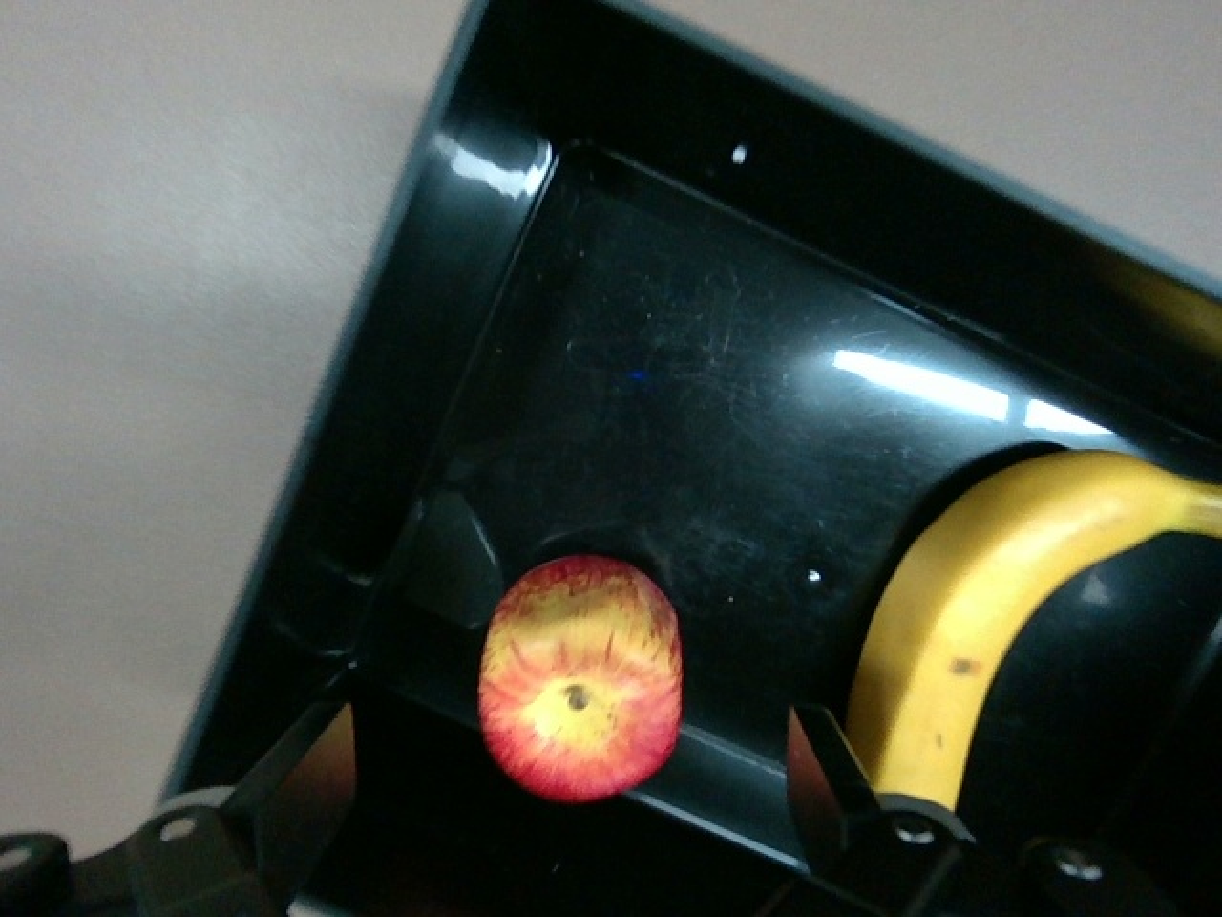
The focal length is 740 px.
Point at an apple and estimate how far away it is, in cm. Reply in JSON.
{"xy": [581, 677], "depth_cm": 22.1}
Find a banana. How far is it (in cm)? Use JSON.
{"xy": [953, 633], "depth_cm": 23.9}
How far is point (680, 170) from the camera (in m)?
0.25
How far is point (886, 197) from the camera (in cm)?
19.6
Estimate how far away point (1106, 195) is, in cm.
25.7
